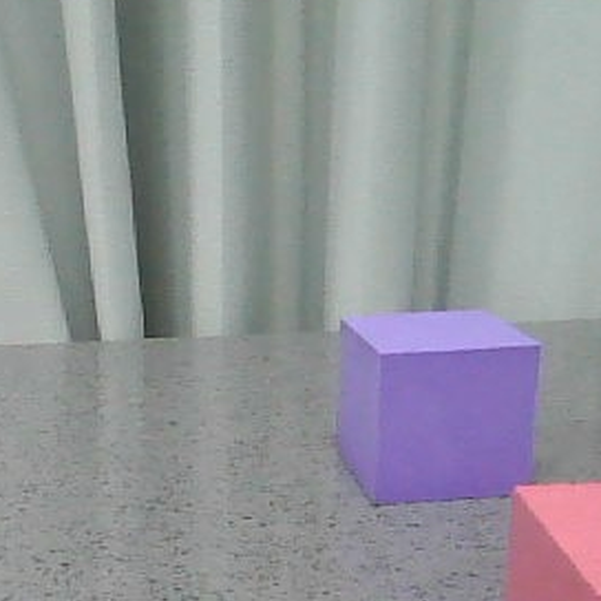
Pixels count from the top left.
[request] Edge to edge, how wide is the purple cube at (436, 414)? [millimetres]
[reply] Approximately 78 millimetres.
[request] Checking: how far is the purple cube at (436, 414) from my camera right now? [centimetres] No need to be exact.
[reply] Approximately 40 centimetres.
